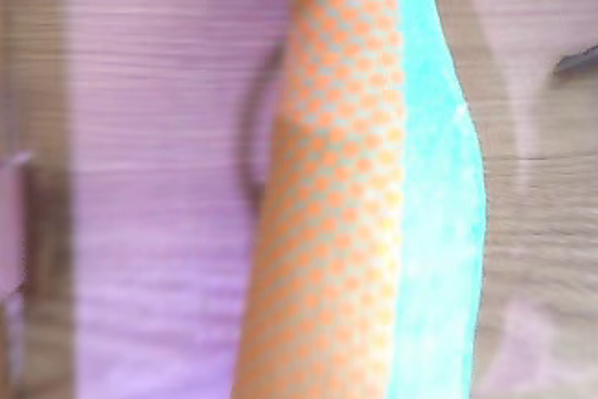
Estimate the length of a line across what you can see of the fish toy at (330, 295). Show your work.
True size ≈ 4.9 cm
Edge pixels: (250, 283), (477, 319)
Apparent size = sqrt((477 - 250)^2 + (319 - 283)^2) = 230 px
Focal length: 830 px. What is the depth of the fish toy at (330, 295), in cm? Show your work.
Depth = focal length * true size / apparent size = 830 * 4.9 / 230 = 17.7 cm
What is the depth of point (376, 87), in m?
0.172
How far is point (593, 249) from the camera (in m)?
0.212
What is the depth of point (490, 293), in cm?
21.6
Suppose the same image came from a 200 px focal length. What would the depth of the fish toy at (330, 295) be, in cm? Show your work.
Depth = focal length * true size / apparent size = 200 * 4.9 / 230 = 4.3 cm
